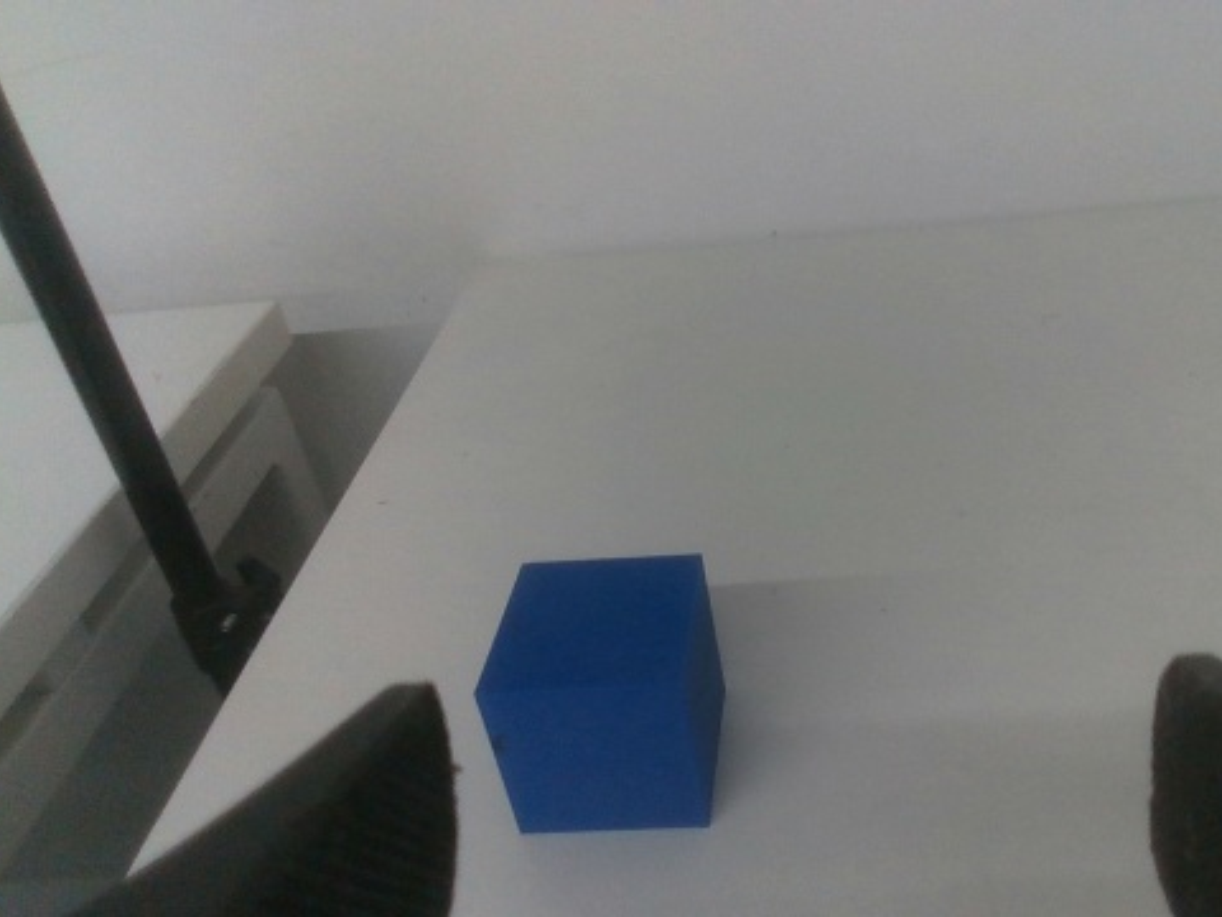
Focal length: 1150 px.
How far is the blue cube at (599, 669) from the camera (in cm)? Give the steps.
Real span ≈ 6.4 cm
Endpoints: (594, 562), (607, 829)
Apparent span = √((607 − 594)² + (829 − 562)²) = 267 px
Distance from the camera = focal length × real span / apparent span = 1150 × 6.4 / 267 = 27.6 cm
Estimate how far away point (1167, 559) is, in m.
0.355
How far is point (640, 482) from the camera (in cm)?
41.8
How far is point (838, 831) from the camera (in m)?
0.279
